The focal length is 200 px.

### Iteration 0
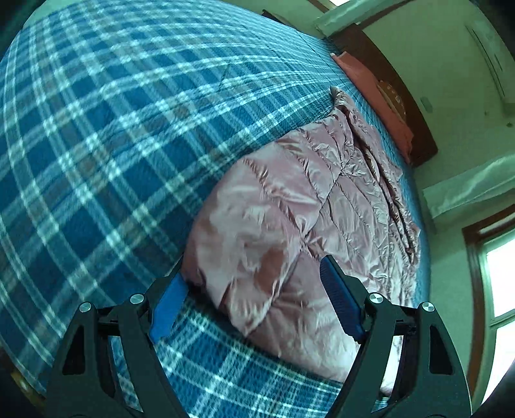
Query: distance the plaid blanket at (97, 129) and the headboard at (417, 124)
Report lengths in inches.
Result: About 82.0 inches.
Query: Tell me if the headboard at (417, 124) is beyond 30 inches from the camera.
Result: Yes.
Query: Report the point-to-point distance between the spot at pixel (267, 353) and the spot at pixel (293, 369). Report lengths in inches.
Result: About 1.3 inches.
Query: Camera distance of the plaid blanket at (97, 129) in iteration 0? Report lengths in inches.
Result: About 3.6 inches.
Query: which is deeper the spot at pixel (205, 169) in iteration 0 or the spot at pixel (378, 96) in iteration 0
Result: The spot at pixel (378, 96) in iteration 0.

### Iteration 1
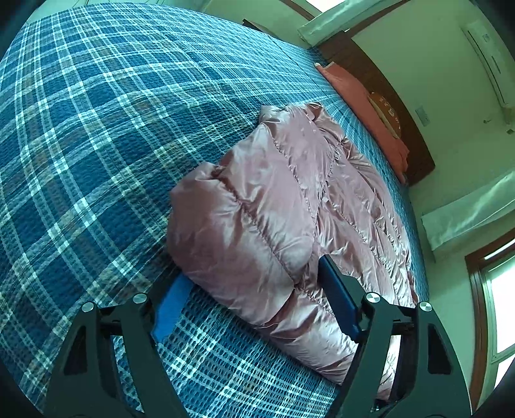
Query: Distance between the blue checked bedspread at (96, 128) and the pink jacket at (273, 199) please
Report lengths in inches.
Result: About 5.1 inches.
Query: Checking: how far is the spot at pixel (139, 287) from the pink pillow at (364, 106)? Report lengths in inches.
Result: About 53.2 inches.
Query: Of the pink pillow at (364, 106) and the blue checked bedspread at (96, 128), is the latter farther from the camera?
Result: No.
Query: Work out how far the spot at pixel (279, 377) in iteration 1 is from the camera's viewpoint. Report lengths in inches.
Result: About 4.3 inches.
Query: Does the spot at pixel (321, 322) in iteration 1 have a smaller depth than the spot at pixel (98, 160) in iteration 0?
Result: No.
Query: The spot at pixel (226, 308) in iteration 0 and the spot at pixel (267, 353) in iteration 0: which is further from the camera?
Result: The spot at pixel (267, 353) in iteration 0.
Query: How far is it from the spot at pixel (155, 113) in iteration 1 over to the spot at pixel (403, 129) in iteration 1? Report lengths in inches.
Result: About 70.4 inches.
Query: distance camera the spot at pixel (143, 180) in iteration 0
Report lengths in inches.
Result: About 4.2 inches.
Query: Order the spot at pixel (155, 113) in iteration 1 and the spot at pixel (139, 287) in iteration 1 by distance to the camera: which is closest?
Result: The spot at pixel (139, 287) in iteration 1.
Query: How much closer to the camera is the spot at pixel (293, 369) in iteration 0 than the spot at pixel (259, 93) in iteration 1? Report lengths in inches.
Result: 5.3 inches.
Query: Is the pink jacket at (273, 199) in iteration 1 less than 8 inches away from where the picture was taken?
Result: Yes.
